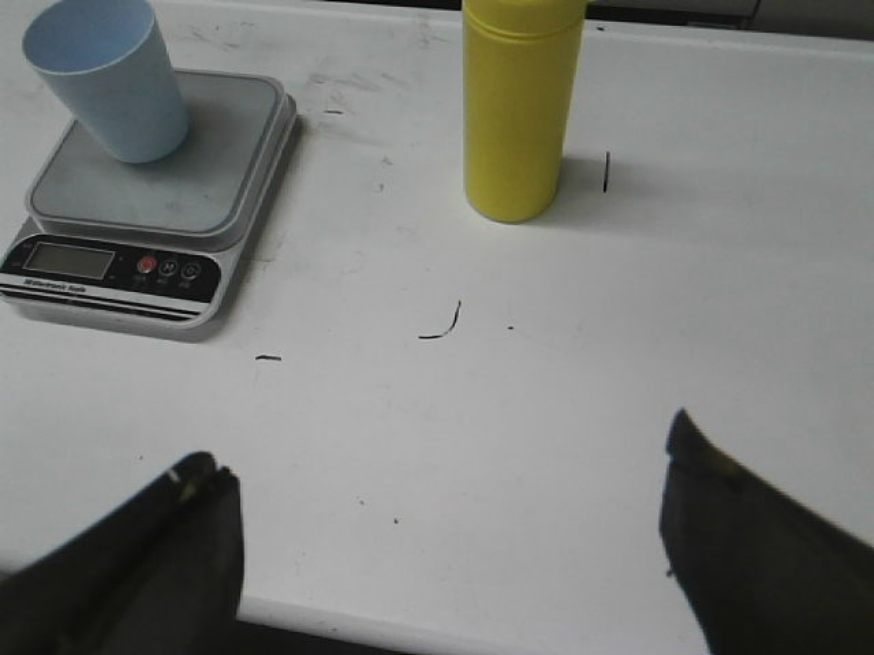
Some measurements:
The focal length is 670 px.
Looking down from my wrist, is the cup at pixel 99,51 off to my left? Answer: yes
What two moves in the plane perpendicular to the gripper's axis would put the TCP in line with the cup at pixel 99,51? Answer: Shift 21.3 centimeters to the left and 7.5 centimeters up.
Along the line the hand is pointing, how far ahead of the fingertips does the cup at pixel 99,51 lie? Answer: Something like 35.2 centimeters.
